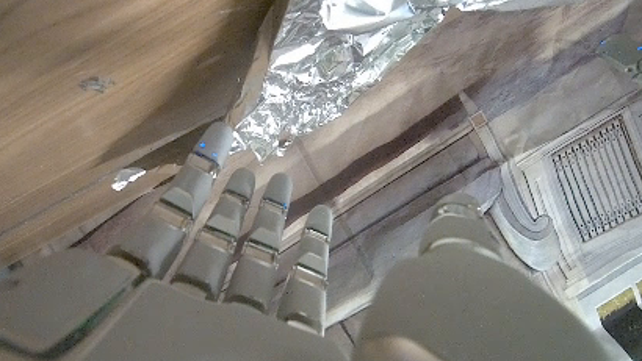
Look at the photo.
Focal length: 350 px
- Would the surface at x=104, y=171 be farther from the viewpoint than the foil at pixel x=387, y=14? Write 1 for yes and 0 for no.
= 1
